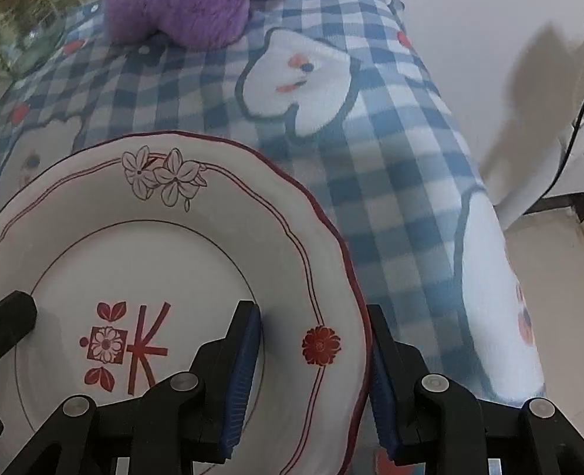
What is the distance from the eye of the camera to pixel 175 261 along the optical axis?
0.14 metres

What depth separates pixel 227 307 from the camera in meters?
0.13

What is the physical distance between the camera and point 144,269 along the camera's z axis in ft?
0.46

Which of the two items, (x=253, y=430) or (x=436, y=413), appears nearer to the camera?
(x=436, y=413)

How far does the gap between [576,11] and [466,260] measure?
1.524 feet

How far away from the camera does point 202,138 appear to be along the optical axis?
140 mm

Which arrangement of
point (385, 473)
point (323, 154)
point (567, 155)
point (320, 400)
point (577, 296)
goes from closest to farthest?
point (320, 400) → point (385, 473) → point (323, 154) → point (567, 155) → point (577, 296)

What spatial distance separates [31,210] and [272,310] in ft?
0.39

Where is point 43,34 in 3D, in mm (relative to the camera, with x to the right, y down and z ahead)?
(-215, -168, 217)

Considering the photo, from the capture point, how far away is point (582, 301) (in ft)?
2.67

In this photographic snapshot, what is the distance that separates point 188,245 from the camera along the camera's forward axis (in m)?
0.14

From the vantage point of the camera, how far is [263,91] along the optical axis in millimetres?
191

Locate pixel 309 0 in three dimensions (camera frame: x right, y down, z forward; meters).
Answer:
(0.011, -0.180, 0.233)

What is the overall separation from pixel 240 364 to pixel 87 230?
0.10m

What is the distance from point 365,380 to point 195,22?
0.717ft

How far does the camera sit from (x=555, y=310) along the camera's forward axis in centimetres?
81.7

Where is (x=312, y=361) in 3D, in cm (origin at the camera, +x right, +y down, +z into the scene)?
(0.6, 3.6, 10.0)

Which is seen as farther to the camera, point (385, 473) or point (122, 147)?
point (122, 147)

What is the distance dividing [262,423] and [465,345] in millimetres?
86

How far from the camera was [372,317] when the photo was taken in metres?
0.10

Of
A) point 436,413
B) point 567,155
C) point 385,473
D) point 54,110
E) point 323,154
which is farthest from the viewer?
point 567,155

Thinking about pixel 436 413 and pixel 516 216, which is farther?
pixel 516 216

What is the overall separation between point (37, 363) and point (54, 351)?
1.1cm
